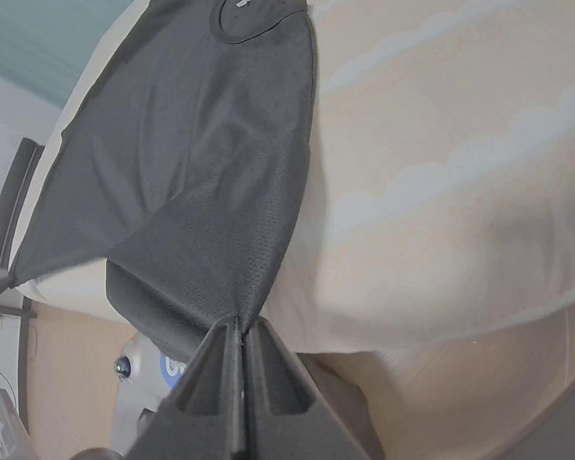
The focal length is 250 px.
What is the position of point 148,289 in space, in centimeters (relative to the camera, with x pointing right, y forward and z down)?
(-8.5, 13.8, 4.0)

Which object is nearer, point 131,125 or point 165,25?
point 131,125

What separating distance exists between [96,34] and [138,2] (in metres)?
1.013

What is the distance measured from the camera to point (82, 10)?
2.846ft

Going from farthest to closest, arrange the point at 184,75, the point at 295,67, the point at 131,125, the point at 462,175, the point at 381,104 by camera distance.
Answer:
the point at 131,125 > the point at 184,75 > the point at 295,67 > the point at 381,104 > the point at 462,175

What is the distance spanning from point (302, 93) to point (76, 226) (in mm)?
287

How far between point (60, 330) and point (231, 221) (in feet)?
6.100

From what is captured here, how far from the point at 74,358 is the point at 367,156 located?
5.456 ft

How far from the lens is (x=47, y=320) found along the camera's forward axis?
1.281 m

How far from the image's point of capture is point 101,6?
0.899 m

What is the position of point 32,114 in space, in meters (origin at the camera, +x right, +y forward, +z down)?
(-2.403, 1.378, -1.041)

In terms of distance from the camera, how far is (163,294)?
126 millimetres

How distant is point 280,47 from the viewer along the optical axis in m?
0.150

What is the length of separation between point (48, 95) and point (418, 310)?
9.840 feet

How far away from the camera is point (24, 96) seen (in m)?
1.273

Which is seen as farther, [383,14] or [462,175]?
[383,14]

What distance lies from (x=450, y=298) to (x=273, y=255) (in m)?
0.073

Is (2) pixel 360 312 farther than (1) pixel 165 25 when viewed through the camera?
No

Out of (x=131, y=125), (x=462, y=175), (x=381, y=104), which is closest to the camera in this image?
(x=462, y=175)

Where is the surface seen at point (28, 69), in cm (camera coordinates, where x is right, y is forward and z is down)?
(-222.7, 109.2, -135.0)

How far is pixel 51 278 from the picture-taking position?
0.266 meters

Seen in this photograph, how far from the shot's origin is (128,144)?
215mm

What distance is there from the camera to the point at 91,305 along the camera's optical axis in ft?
0.705
